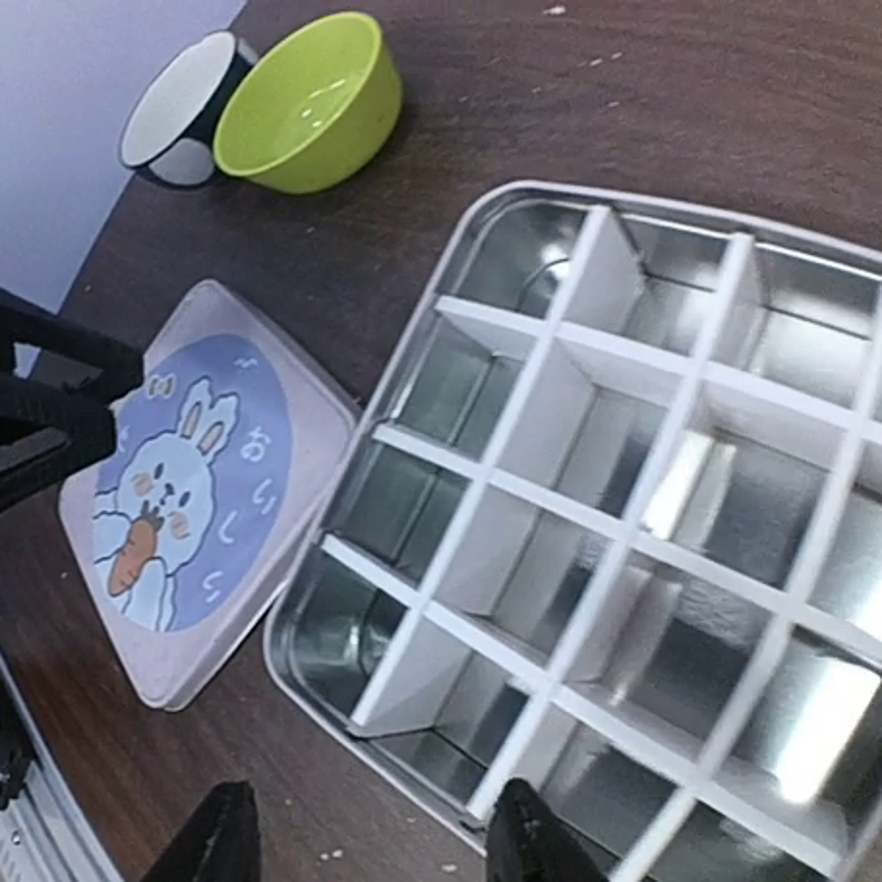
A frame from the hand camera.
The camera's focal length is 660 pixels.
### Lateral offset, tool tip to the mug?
11.9 cm left, approximately.

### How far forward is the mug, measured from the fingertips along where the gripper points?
Close to 34.6 cm.

